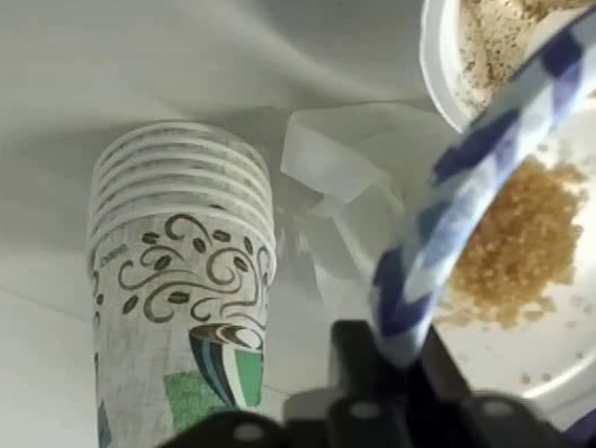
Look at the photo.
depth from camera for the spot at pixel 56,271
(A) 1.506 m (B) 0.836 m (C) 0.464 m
C
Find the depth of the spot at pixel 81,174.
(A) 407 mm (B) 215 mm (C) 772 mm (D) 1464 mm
A
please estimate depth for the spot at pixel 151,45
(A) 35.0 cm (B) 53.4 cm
A
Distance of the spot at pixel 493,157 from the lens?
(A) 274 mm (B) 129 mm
B
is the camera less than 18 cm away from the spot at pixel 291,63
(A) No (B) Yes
A
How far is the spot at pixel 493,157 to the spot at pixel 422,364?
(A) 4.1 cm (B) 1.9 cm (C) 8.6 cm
A
